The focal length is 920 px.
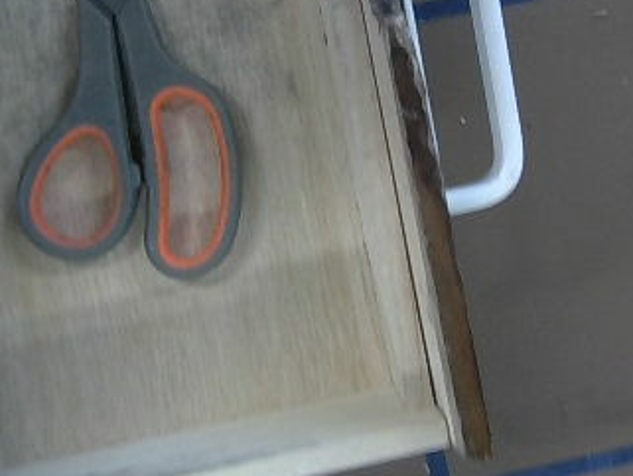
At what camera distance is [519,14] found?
1.451 ft

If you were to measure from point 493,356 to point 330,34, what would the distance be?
20.6 cm

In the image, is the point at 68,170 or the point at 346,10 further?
the point at 68,170

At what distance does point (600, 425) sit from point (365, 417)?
0.20 metres

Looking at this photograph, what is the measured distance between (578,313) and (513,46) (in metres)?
0.14

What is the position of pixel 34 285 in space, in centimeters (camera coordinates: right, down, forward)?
(-10.1, 1.7, 33.6)

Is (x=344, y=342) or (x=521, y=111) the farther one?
(x=521, y=111)

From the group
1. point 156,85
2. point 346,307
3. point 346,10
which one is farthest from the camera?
point 346,307

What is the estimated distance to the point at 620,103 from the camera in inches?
17.56

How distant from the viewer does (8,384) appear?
33.9 centimetres

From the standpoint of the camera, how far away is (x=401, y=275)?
310 mm

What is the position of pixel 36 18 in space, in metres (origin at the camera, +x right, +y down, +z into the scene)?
(-0.099, -0.077, 0.326)

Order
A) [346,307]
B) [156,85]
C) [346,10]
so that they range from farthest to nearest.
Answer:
[346,307] > [156,85] > [346,10]

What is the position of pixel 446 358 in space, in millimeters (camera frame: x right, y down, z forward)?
(40, 37, 281)

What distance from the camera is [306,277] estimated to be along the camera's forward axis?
1.120 feet

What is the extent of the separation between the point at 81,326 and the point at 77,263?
2.3 centimetres

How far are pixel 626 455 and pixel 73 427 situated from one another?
0.924ft

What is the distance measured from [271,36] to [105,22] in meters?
0.06

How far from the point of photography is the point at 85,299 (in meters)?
0.34

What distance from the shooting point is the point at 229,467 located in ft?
0.98

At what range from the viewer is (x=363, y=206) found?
13.05 inches

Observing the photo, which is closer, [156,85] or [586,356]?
[156,85]

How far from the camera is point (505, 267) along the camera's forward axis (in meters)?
0.46
